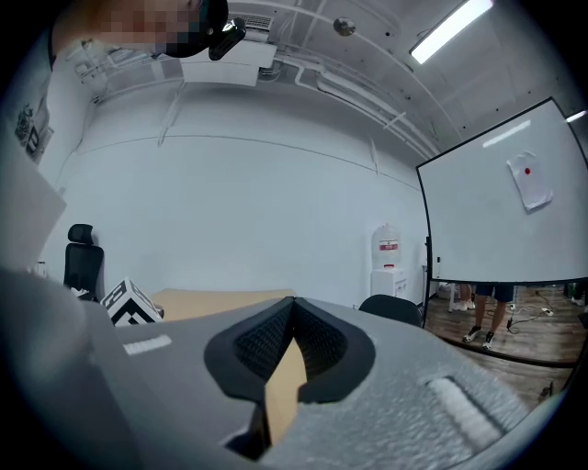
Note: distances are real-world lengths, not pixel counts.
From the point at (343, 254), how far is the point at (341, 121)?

173.2 cm

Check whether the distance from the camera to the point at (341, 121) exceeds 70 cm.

Yep

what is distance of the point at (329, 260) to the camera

121.1 cm

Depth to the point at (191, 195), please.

92.1 cm

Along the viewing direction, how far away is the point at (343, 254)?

126.3 cm

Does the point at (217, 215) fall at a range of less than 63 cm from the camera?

Nope

